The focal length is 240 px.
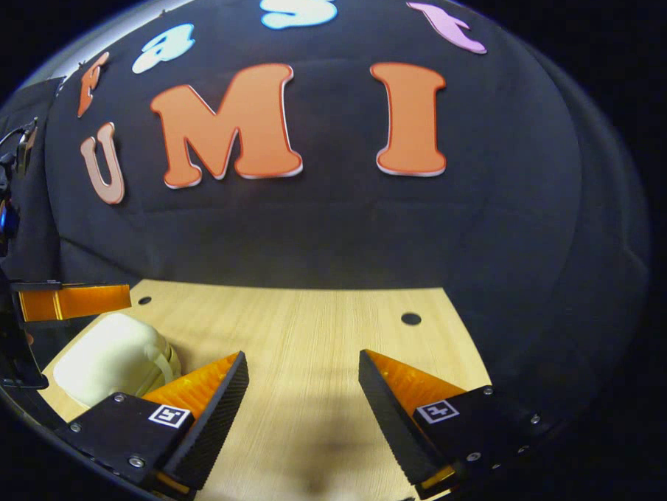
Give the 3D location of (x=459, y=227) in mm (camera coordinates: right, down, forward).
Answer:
(328, -67, 552)

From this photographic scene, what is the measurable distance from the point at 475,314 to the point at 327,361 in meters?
0.546

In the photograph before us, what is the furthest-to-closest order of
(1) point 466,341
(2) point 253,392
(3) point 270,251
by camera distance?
(3) point 270,251 > (1) point 466,341 > (2) point 253,392

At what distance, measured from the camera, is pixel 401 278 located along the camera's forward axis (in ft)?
2.152

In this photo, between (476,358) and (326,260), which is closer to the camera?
(476,358)

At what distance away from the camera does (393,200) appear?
52.0 centimetres

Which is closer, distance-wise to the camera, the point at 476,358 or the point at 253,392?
the point at 253,392

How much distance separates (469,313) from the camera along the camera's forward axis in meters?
0.692

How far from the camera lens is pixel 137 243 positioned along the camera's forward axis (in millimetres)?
610

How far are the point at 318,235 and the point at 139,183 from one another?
1.783 ft

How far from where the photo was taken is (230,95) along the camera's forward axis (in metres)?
0.371

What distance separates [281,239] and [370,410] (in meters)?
0.486

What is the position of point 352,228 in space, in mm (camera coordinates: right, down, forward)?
(47, -60, 567)

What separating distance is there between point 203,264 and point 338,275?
1.370 ft

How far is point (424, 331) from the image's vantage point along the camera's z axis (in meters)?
0.530

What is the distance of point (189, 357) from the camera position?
42.9 centimetres

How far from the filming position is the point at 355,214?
54.5 cm

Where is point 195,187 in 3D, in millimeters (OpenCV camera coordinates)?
(-337, -185, 502)

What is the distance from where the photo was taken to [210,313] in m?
0.600

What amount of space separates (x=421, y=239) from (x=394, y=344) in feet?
0.973

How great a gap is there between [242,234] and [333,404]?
0.501 meters

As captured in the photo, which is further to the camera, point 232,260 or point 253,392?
point 232,260

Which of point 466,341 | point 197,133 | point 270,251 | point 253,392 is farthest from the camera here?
point 270,251
